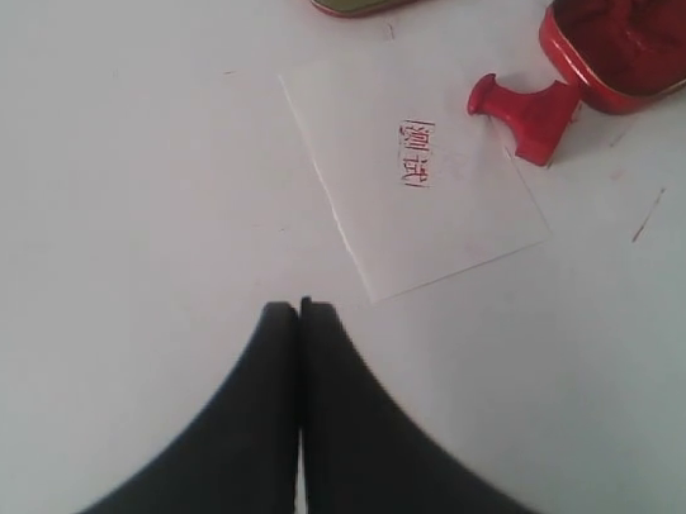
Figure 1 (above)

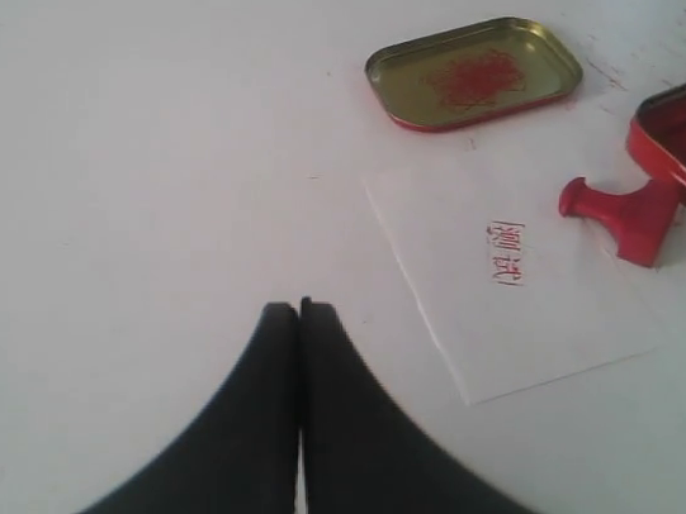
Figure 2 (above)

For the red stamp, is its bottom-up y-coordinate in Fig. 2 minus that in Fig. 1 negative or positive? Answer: negative
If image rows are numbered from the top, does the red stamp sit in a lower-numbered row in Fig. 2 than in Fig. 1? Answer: no
